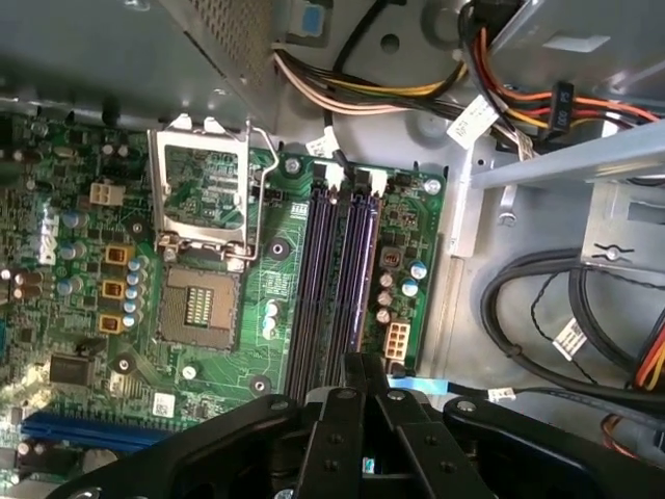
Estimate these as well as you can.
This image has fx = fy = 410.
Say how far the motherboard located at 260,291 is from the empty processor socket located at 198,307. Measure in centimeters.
3.4 cm
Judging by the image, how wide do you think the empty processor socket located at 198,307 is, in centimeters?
4.0 cm
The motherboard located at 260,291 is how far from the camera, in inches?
8.5 in
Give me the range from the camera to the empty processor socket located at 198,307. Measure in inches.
8.5 in
